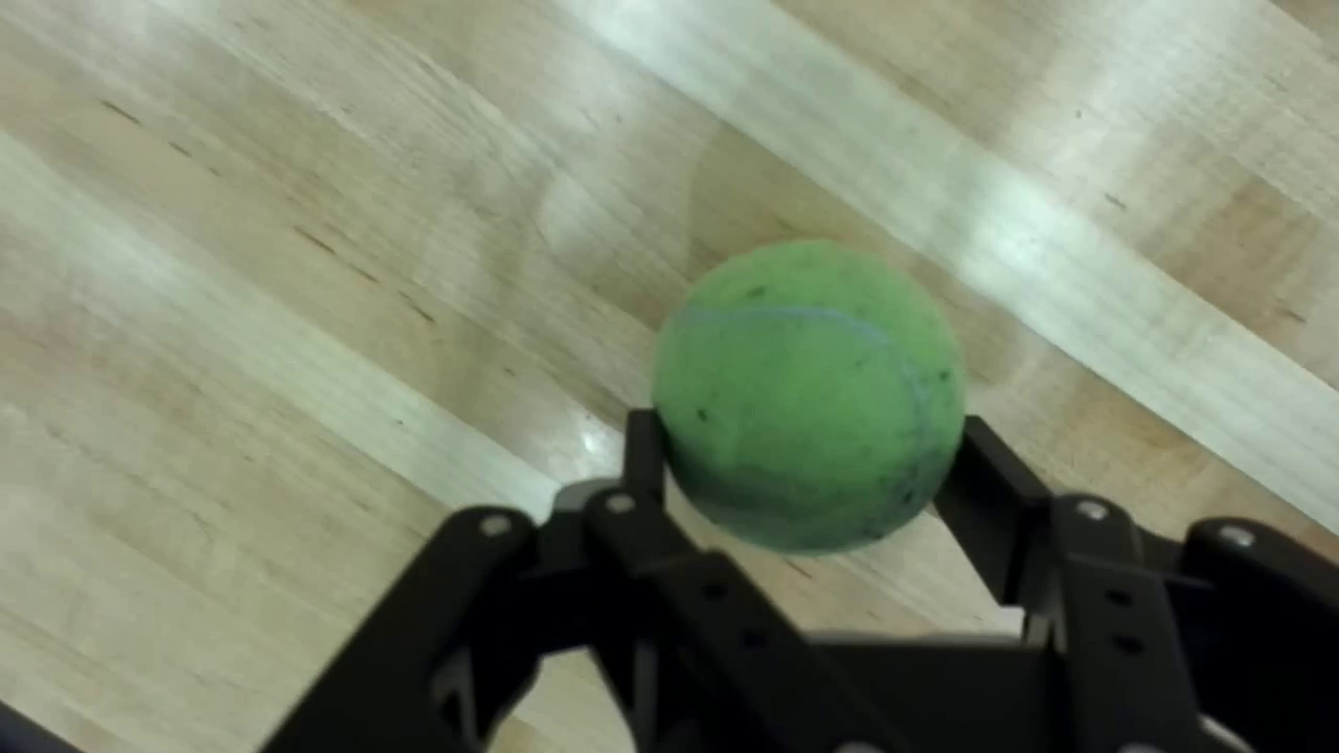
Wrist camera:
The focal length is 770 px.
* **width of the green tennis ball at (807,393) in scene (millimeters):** 57
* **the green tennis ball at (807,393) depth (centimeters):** 13.5
